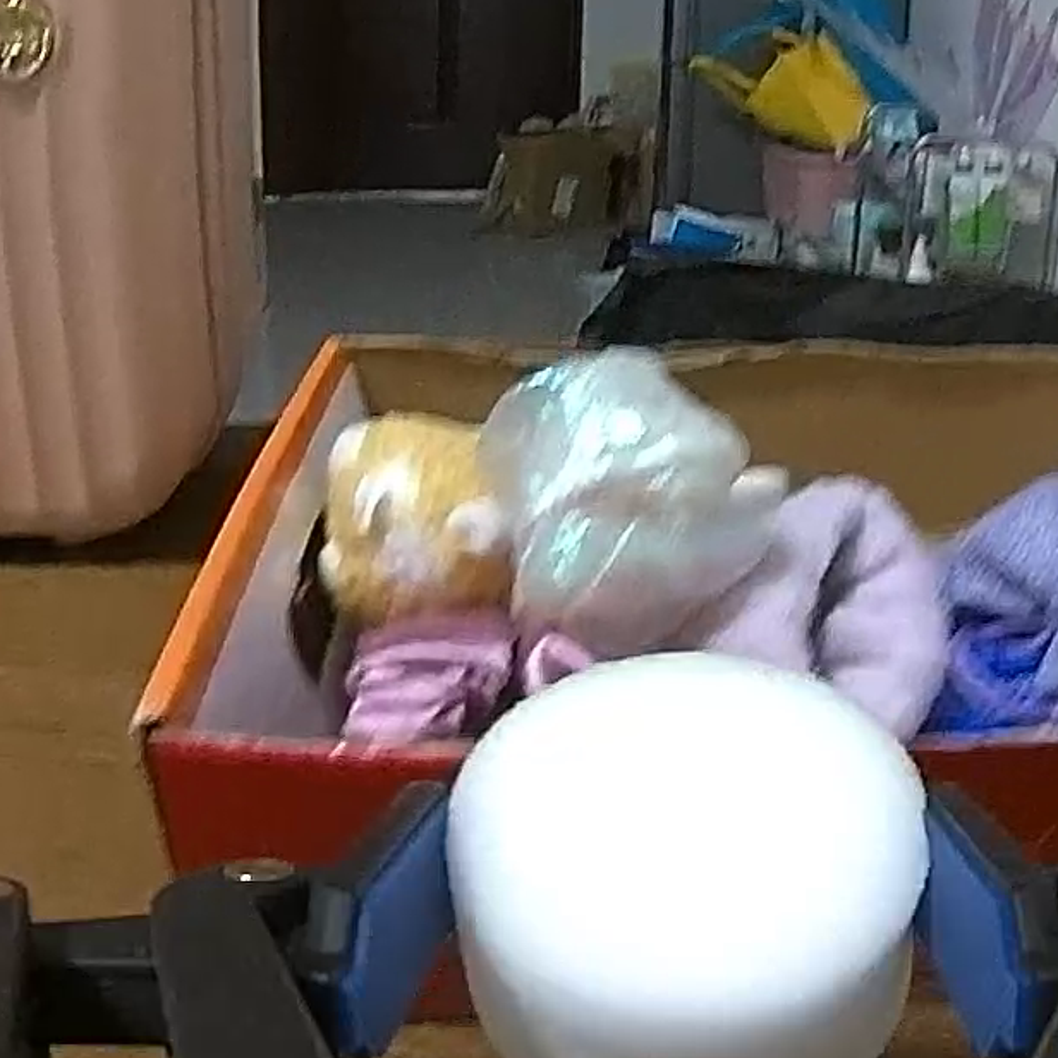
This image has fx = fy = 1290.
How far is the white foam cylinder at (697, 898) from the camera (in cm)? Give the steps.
Real span ≈ 4.9 cm
Endpoints: (455, 919), (926, 879)
Apparent span = √((926 − 455)² + (919 − 879)²) = 473 px
Distance = focal length × real span ÷ apparent span = 1290 × 4.9 ÷ 473 = 13.4 cm
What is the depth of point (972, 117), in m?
2.326
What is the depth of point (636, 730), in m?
0.141
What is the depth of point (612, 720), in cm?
14.2
